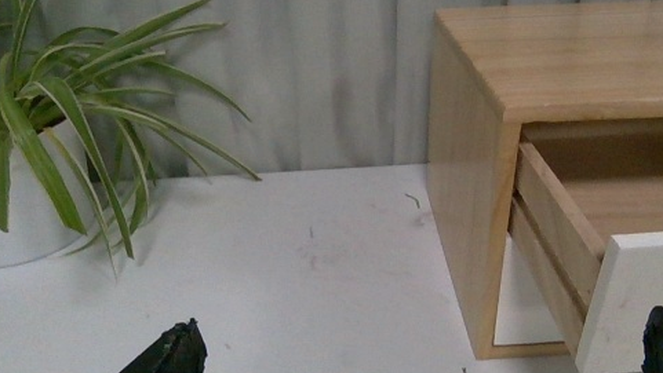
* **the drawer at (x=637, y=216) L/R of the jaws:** Right
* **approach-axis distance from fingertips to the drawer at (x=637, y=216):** 24.4 centimetres
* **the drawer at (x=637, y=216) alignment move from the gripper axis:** Right 18.6 centimetres, down 13.1 centimetres
